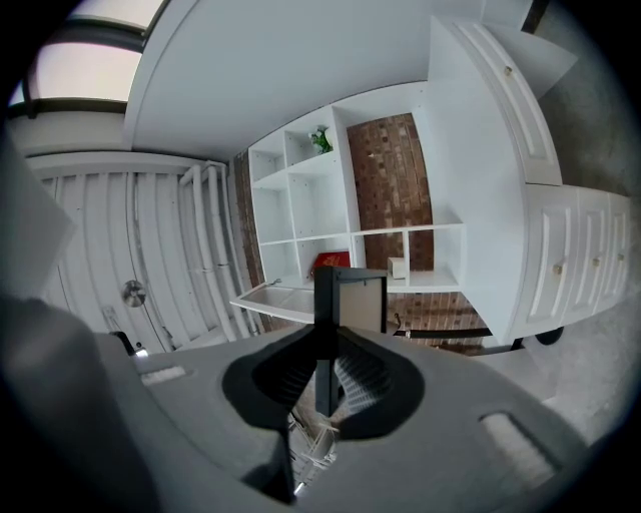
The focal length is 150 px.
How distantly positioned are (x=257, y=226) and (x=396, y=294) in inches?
43.35

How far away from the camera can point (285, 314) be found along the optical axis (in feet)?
2.04

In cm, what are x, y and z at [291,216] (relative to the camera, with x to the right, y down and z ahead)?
(-18.3, -22.4, 86.5)

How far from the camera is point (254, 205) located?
3.288 feet

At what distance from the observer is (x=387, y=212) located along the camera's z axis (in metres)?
0.93

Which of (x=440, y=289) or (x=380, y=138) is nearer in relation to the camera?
(x=440, y=289)

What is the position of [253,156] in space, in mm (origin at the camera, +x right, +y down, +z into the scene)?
(-517, -734, 961)

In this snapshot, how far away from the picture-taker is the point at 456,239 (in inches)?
23.31

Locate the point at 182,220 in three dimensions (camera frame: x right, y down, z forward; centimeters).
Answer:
(-157.5, -38.3, 132.4)

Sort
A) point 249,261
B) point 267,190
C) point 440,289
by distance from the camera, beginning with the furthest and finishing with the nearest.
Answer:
point 249,261 > point 267,190 > point 440,289

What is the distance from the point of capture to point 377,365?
0.209ft

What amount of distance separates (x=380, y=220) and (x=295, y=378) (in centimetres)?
101.1

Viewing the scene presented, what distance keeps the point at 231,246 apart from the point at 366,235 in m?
1.36

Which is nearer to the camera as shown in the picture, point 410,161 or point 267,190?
point 410,161

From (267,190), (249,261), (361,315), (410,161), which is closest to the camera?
(361,315)

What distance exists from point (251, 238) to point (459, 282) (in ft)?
5.71

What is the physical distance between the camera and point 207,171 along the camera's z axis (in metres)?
1.23

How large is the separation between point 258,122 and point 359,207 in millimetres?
1175

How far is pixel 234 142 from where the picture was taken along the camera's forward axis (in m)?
1.23

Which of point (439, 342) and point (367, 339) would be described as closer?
point (367, 339)

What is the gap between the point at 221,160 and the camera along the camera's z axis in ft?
4.91

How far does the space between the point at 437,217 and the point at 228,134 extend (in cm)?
182.9

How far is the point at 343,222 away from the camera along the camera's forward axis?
1.00 meters
